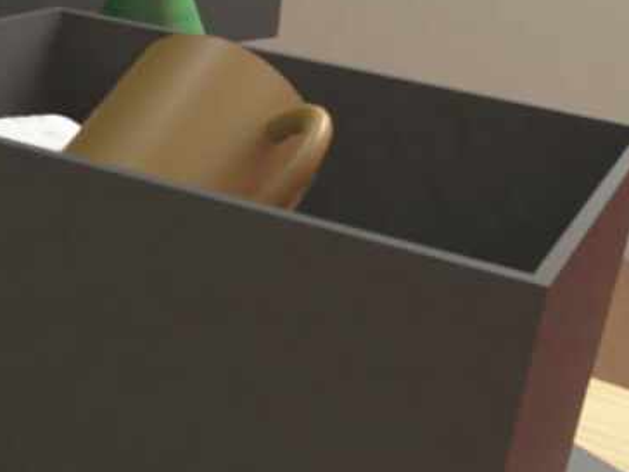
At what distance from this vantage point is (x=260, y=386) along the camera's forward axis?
33.2 centimetres

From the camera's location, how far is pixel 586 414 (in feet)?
2.233

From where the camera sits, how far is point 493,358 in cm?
29.7

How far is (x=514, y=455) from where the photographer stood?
31.5 centimetres

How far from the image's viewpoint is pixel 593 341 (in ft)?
1.505

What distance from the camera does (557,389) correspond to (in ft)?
1.236

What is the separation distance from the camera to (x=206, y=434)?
0.346 m
